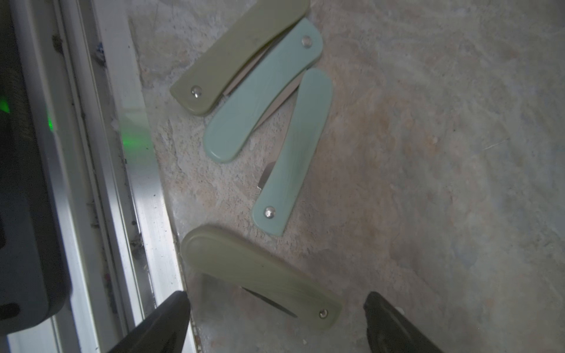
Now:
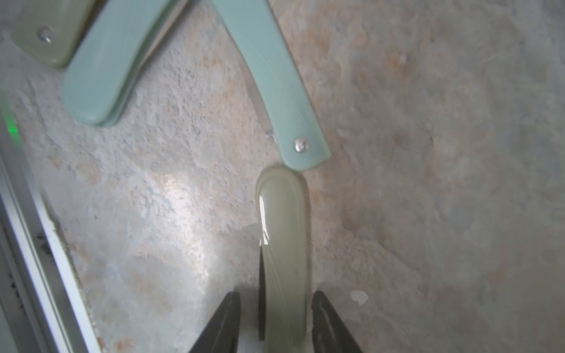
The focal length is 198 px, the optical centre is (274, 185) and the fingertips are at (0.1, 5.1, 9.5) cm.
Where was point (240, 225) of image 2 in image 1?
[316, 249]
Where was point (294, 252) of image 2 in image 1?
[354, 274]
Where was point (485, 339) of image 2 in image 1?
[482, 349]
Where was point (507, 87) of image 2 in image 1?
[499, 167]
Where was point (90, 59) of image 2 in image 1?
[226, 113]
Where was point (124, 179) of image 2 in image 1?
[233, 206]
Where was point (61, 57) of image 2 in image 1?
[204, 109]
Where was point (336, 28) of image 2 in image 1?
[393, 113]
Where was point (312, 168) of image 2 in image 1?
[371, 210]
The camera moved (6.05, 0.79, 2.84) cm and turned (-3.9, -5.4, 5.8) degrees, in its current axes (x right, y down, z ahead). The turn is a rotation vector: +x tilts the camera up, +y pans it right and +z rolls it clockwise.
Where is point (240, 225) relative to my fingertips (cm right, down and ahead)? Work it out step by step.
In image 1: (316, 249)
Lens distortion: small
Without the rotation = (316, 249) rotated by (3.9, 5.4, -5.8) degrees = (341, 230)
Disparity in x = 341 - 240 = 101 px
Pixels from centre = 341 - 274 = 67 px
Depth = (focal length * move right - pixels from centre * move ahead) / disparity = (198 * 6.05 - 67 * 2.84) / 101 = (1197.9 - 190.28) / 101 = 1007.62 / 101 = 10.0 cm
Right of the camera ~ -1.7 cm
Down from the camera ~ 1.8 cm
Offset = (right, down, depth) - fingertips = (-1.7, 1.8, 10.0) - (0.1, 5.1, 9.5) = (-1.8, -3.3, 0.5) cm
Between the fingers? no
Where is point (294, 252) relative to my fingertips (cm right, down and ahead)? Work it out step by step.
In image 1: (354, 274)
Lens distortion: small
Without the rotation = (354, 274) rotated by (3.9, 5.4, -5.8) degrees = (382, 252)
Disparity in x = 382 - 294 = 88 px
Pixels from centre = 382 - 274 = 108 px
Depth = (focal length * move right - pixels from centre * move ahead) / disparity = (198 * 6.05 - 108 * 2.84) / 88 = (1197.9 - 306.72) / 88 = 891.18 / 88 = 10.1 cm
Right of the camera ~ 1.0 cm
Down from the camera ~ 3.2 cm
Offset = (right, down, depth) - fingertips = (1.0, 3.2, 10.1) - (0.1, 5.1, 9.5) = (0.9, -1.9, 0.6) cm
Between the fingers? maybe
